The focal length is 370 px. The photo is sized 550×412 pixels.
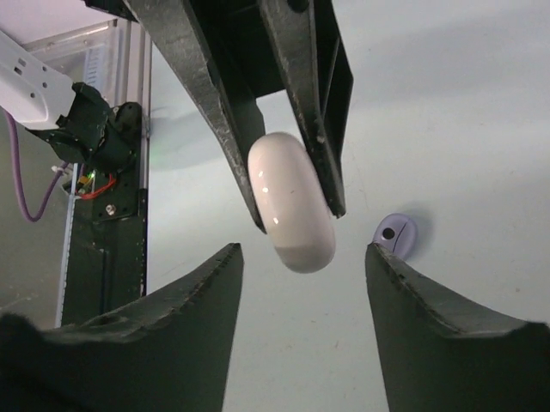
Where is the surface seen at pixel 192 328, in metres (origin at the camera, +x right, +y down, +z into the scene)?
(-0.019, 0.028, 0.085)

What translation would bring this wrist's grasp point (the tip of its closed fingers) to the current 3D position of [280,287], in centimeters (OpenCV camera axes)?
(-0.4, 8.4, 31.4)

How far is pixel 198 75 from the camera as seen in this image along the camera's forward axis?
0.143 m

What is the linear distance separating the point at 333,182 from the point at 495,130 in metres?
0.419

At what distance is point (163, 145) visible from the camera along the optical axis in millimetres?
590

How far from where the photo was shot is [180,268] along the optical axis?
0.509 metres

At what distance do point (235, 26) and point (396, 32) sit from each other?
476 mm

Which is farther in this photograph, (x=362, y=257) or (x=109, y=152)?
(x=109, y=152)

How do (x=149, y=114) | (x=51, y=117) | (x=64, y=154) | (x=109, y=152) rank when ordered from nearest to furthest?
(x=51, y=117)
(x=64, y=154)
(x=109, y=152)
(x=149, y=114)

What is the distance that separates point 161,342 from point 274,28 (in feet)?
0.359

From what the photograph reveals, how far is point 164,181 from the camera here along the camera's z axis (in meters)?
0.565

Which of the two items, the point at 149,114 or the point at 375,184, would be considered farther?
the point at 149,114

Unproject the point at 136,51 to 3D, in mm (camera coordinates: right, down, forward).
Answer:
(-245, -274, 677)

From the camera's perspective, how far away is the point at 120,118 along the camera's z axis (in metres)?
0.611

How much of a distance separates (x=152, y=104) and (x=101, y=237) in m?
0.230

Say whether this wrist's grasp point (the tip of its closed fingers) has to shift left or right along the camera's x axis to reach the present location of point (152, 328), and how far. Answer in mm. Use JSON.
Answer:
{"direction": "left", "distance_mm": 34}

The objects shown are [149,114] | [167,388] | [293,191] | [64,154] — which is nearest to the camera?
[167,388]

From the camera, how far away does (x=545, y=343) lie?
0.041 metres

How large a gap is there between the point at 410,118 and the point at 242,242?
0.932ft

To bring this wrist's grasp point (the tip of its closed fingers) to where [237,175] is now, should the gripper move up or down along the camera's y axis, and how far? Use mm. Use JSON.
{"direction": "up", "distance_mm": 30}

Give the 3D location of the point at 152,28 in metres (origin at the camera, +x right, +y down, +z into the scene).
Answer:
(-0.044, -0.065, 0.138)

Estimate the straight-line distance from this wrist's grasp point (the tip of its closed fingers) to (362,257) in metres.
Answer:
0.318

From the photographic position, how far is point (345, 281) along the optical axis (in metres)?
0.444

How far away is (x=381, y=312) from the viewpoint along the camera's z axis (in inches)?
4.67

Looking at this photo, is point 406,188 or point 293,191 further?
point 406,188

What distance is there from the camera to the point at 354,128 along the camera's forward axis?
0.512 metres

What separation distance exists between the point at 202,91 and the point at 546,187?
17.65 inches
